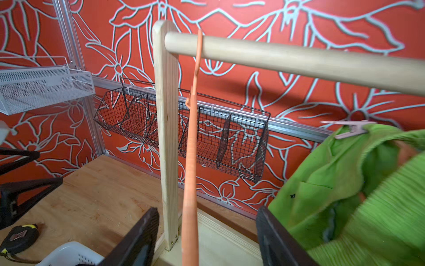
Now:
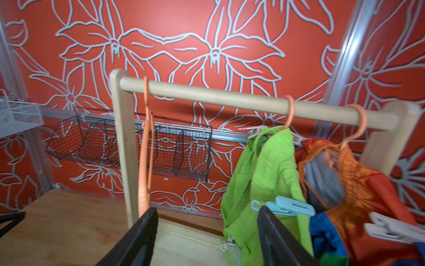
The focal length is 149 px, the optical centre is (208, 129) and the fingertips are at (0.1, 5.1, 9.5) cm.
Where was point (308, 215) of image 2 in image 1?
out of view
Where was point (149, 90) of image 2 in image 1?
[204, 51]
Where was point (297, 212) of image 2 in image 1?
out of view
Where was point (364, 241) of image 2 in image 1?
out of view
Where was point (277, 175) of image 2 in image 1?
out of view
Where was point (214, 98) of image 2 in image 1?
[317, 63]
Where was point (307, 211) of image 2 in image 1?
out of view
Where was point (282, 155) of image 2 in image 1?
out of view
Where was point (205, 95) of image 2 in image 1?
[299, 59]
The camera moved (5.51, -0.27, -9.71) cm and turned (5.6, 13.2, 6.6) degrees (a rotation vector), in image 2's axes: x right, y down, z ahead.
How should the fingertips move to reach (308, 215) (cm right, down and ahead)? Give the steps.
Match in image 1: out of view, so can't triangulate
Estimated depth ≈ 18.1 cm
Right of the camera ≈ 12.3 cm
Down from the camera ≈ 9.8 cm
Offset = (right, down, depth) − fingertips = (12.3, 9.8, 18.1) − (0.1, 5.1, 9.5) = (12.2, 4.7, 8.6) cm
Is that point where the fingertips would close? no
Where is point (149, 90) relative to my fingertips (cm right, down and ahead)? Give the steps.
Match in image 1: (204, 51)
Lens distortion: small
With the camera's turn undone = (204, 51) rotated by (-5.6, -13.2, -6.6) degrees = (162, 69)
Disparity in y = 69 − 90 = -21 px
Pixels from centre = 69 − 129 = -60 px
Depth = (focal length × move down − pixels from centre × move ahead) / disparity = (149 × (-0.27) − (-60) × (-9.71)) / (-21) = (-40.23 − 582.6) / (-21) = -622.83 / (-21) = 29.7 cm
Right of the camera ≈ -11.7 cm
Down from the camera ≈ -7.3 cm
Offset = (right, down, depth) − fingertips = (-11.7, -7.3, 29.7) − (0.1, 5.1, 9.5) = (-11.8, -12.4, 20.2) cm
Is that point where the fingertips would close? no
